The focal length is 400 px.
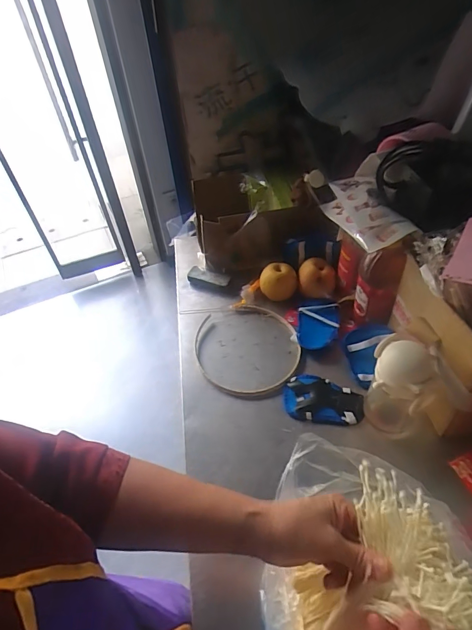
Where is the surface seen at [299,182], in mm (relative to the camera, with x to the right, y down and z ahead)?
(128, -266, 797)

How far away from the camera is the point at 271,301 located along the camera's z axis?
2.618 ft

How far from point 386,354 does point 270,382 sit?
208 mm

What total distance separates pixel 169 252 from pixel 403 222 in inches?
70.86

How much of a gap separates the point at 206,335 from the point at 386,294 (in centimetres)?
32.0

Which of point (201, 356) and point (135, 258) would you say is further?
point (135, 258)

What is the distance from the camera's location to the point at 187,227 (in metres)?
1.03

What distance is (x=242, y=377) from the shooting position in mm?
684

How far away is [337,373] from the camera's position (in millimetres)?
663

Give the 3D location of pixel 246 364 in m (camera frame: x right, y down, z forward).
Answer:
(0.019, 0.088, 0.700)

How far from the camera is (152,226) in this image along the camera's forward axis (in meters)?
2.15

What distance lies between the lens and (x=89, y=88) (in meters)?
2.02

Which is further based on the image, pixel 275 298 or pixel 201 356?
pixel 275 298

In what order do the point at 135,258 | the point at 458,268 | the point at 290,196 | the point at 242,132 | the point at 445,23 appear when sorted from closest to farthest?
the point at 458,268 < the point at 445,23 < the point at 290,196 < the point at 242,132 < the point at 135,258

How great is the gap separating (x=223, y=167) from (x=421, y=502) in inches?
33.23

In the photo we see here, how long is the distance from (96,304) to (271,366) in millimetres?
1948

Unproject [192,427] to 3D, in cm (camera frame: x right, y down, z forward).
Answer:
(-6.7, 17.3, 61.2)

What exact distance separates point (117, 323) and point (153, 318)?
9.67 inches

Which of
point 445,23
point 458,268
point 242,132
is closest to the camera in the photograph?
point 458,268

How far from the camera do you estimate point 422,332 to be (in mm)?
547

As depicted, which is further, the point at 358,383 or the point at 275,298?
the point at 275,298

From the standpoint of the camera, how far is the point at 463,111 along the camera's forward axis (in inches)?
24.41

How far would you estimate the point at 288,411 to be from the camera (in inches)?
24.69
